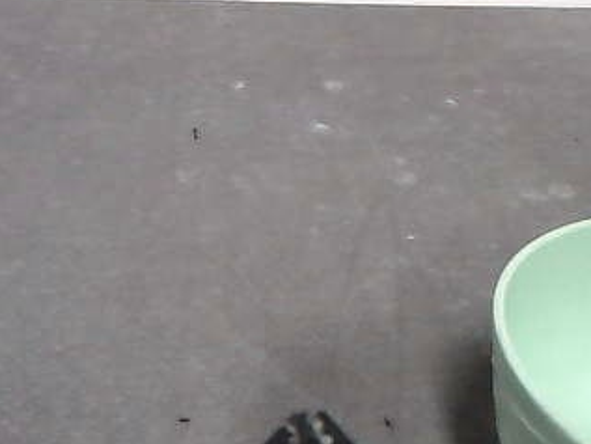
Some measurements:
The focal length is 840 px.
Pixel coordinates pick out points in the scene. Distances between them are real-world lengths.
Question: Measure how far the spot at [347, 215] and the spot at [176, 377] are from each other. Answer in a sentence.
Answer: The distance of the spot at [347, 215] from the spot at [176, 377] is about 15.0 centimeters.

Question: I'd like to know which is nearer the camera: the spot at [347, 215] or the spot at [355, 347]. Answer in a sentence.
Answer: The nearer to the camera, of the spot at [347, 215] and the spot at [355, 347], is the spot at [355, 347].

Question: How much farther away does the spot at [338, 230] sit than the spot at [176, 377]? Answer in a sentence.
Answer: The spot at [338, 230] is farther from the camera than the spot at [176, 377] by 10.2 centimeters.

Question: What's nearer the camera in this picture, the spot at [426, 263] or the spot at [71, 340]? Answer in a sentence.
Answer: When the spot at [426, 263] and the spot at [71, 340] are compared by distance to the camera, the closer is the spot at [71, 340].

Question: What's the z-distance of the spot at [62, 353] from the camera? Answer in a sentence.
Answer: Along the camera's viewing axis, the spot at [62, 353] is 32.8 centimeters out.

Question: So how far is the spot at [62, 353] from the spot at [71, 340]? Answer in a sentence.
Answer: The segment joining the spot at [62, 353] and the spot at [71, 340] has a length of 0.8 centimeters.

